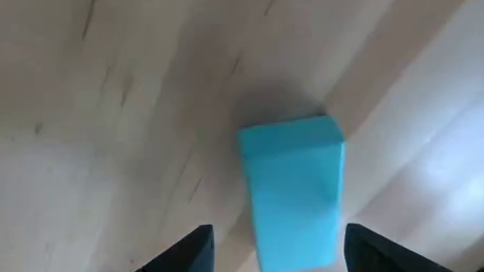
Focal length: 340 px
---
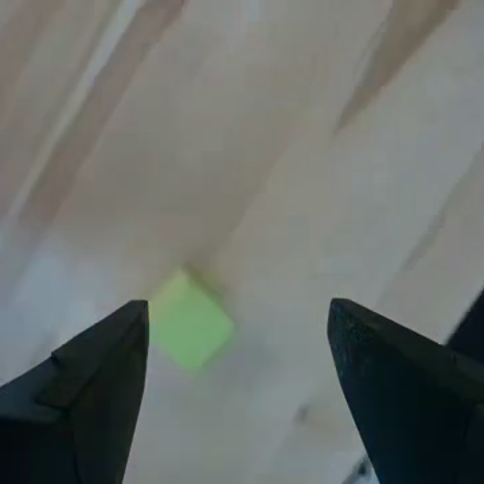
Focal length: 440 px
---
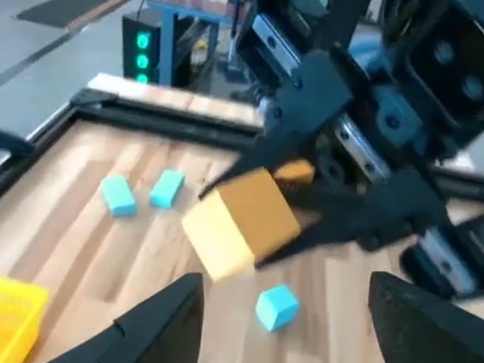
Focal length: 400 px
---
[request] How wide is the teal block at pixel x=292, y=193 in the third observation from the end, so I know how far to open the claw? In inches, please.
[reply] 1.1 inches
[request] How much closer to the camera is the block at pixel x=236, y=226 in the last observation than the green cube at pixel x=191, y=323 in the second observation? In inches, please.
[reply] 3.0 inches
